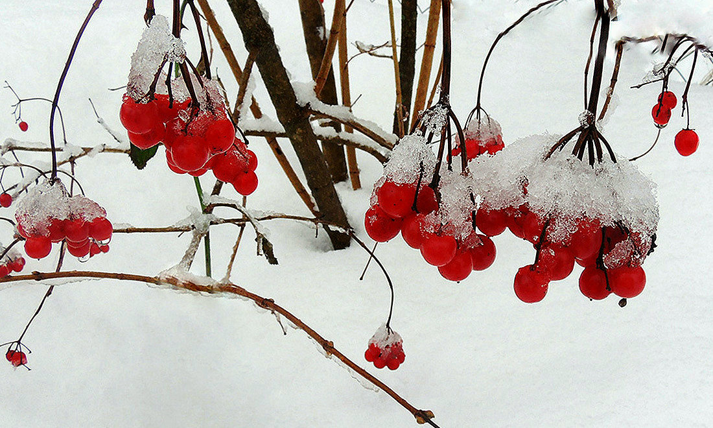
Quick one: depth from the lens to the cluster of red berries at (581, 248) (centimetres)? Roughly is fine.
17 cm
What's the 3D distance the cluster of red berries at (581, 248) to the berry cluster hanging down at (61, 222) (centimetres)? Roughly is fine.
17 cm
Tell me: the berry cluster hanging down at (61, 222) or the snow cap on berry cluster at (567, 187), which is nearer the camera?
the snow cap on berry cluster
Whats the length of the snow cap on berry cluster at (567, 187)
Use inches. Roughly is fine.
2 in
